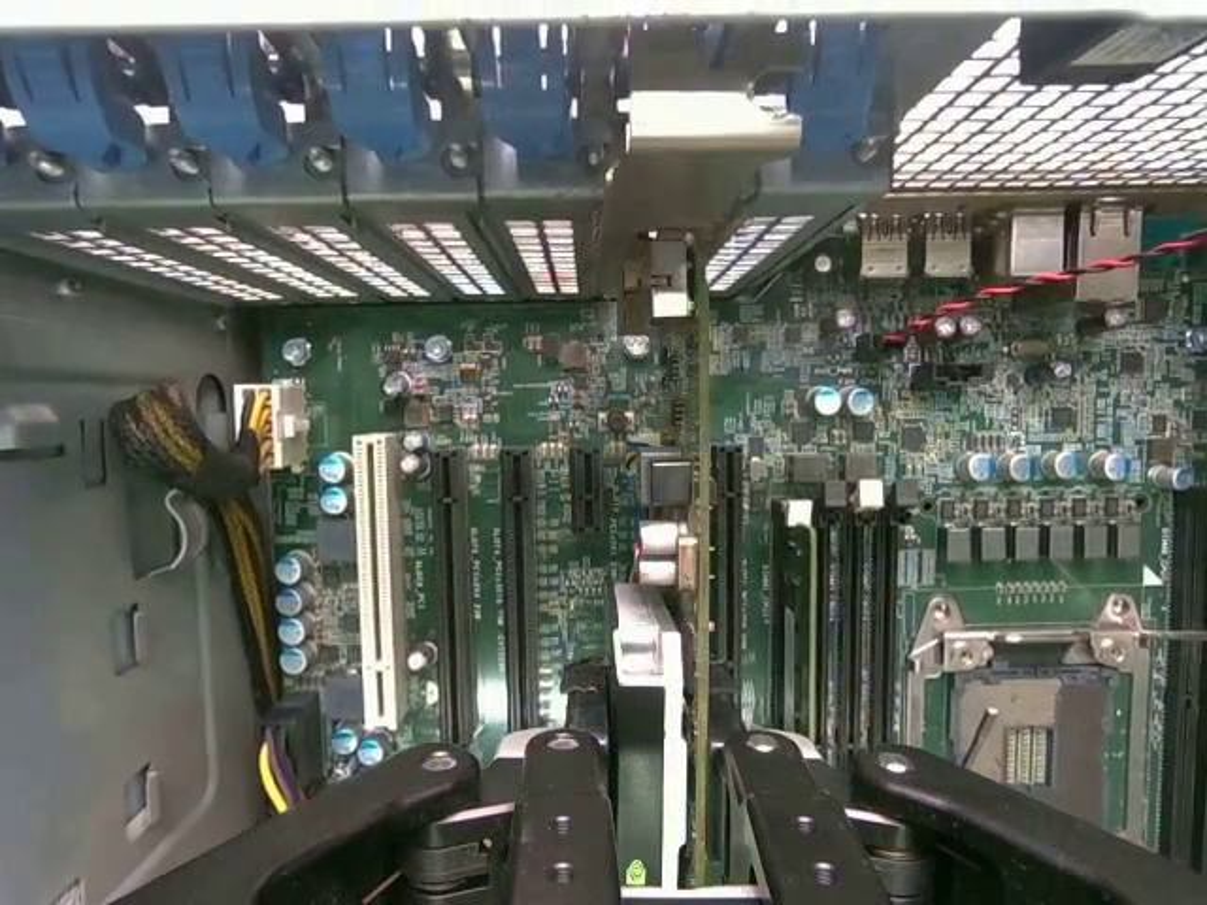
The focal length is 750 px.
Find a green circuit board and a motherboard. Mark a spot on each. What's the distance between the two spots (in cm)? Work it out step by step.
Green circuit board: at (538, 378), depth ~ 22.1 cm
Motherboard: at (940, 526), depth ~ 22.6 cm
Gap in the image plane ~ 13.0 cm
Depth gap = 22.6 - 22.1 = 0.5 cm
Distance = sqrt(gap in the image plane**2 + depth gap**2) = sqrt(13.0**2 + 0.5**2) = 13.0 cm
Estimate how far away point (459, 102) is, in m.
0.107
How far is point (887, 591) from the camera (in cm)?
22.3
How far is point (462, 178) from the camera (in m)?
0.111
